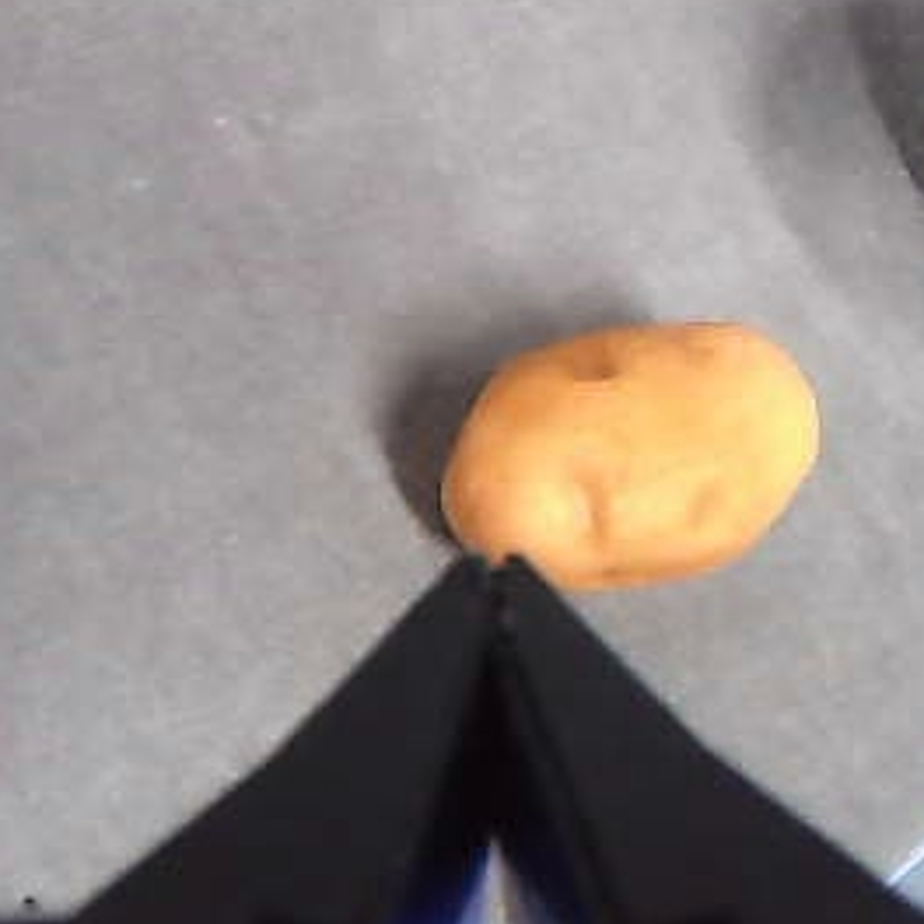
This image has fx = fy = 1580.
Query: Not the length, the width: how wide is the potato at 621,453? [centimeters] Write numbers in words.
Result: Six centimetres.
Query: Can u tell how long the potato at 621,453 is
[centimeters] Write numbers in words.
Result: Nine centimetres.
